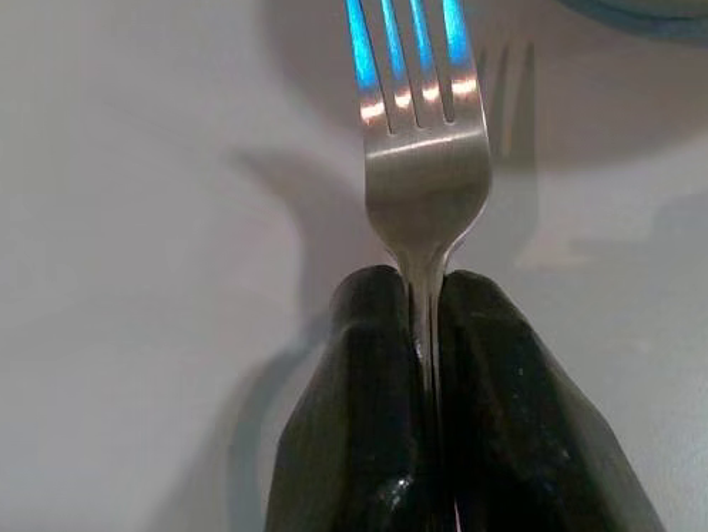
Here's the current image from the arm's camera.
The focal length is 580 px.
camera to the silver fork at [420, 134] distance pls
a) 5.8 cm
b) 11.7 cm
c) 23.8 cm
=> b
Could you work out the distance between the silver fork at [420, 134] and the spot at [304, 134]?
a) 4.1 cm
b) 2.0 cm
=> a
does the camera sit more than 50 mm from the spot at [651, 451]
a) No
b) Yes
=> b
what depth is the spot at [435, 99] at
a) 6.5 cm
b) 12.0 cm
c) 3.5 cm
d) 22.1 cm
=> b
